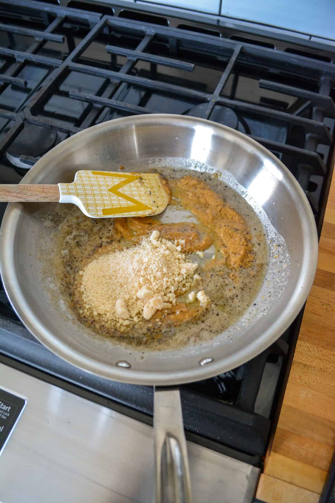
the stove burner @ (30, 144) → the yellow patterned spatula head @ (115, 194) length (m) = 0.113
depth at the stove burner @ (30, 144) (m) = 0.541
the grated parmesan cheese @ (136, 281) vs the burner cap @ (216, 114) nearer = grated parmesan cheese
